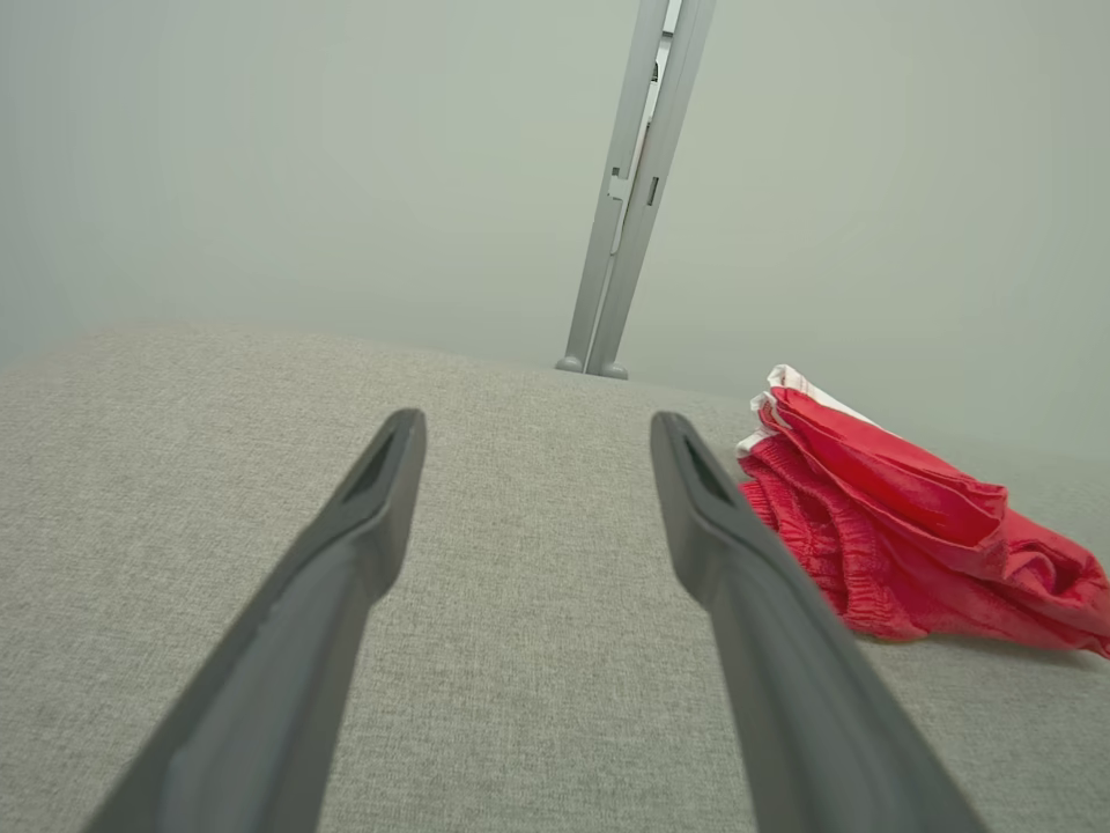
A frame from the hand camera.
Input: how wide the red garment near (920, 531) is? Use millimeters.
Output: 84 millimeters
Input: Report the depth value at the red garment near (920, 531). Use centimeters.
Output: 24.4 centimeters
